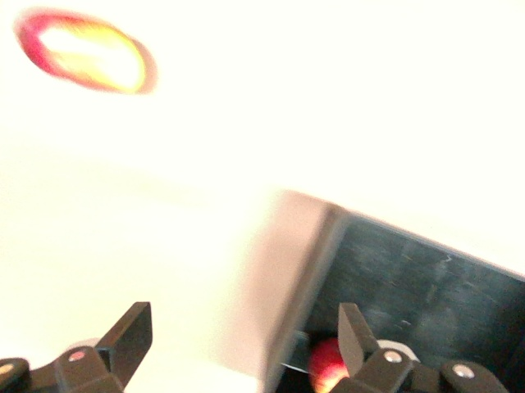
the apple located at (326, 368) lateral displacement from the fingertips: 78 mm right
axial distance tip to the apple located at (326, 368): 172 mm
the apple located at (326, 368) vertical offset from gripper line, gripper frame: 140 mm down
